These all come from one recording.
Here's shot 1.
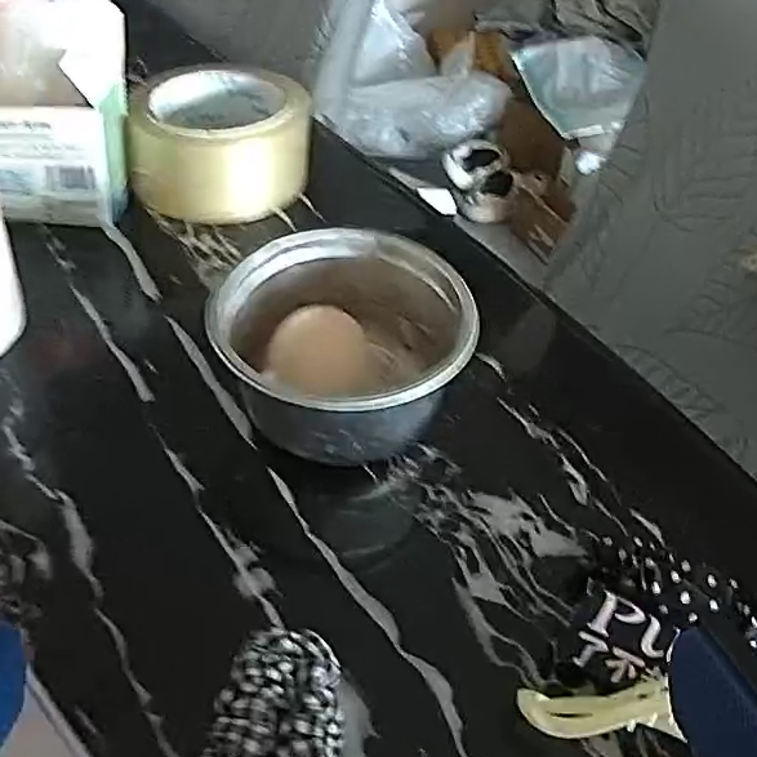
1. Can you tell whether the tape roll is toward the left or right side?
Left.
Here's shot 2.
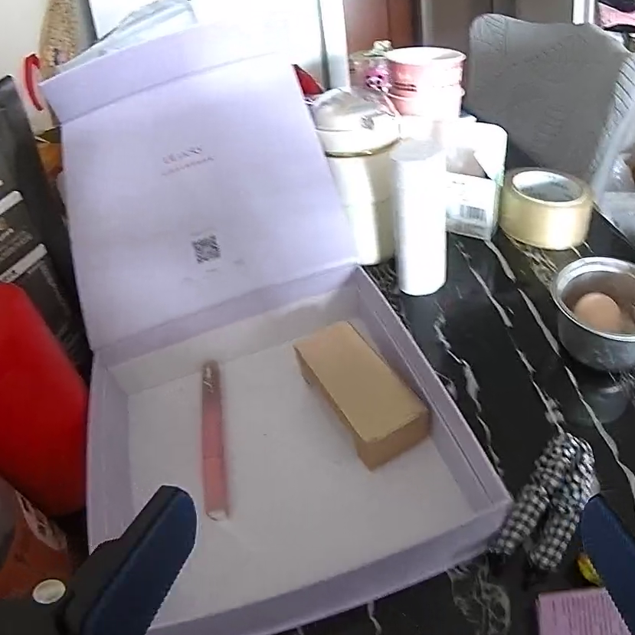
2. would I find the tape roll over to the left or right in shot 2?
Right.
